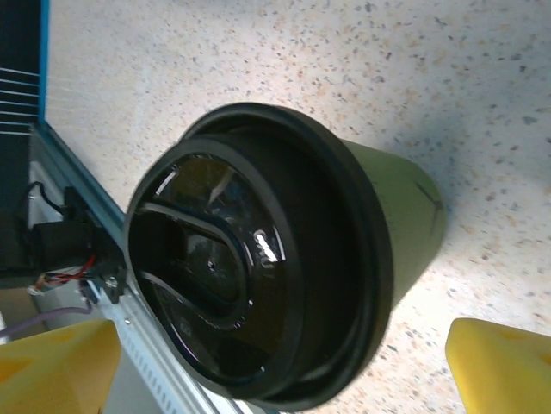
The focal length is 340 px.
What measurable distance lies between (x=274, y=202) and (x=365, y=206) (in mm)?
20

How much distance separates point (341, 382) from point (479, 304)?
108 millimetres

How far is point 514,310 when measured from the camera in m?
0.146

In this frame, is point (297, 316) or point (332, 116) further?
point (332, 116)

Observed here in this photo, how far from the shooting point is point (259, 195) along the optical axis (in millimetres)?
74

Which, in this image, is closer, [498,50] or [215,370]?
[215,370]

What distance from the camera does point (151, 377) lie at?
15.39 inches

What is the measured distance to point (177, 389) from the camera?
0.350m

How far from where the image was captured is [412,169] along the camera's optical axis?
0.506 ft

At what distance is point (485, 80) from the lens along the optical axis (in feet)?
0.476

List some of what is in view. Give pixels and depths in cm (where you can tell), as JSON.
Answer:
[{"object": "lid", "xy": [225, 260], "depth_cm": 8.8}, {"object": "cup", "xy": [396, 198]}]

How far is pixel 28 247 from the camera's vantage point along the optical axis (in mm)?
382

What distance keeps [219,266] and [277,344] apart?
26 millimetres

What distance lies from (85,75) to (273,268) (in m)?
0.470

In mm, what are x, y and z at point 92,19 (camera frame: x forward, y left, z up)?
(399, 220, 228)

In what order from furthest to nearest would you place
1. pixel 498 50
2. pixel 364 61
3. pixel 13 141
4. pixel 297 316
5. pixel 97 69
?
1. pixel 13 141
2. pixel 97 69
3. pixel 364 61
4. pixel 498 50
5. pixel 297 316

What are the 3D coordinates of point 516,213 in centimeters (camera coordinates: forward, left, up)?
(14.3, -10.2, -0.1)

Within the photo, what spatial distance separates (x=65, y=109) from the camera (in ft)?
1.606
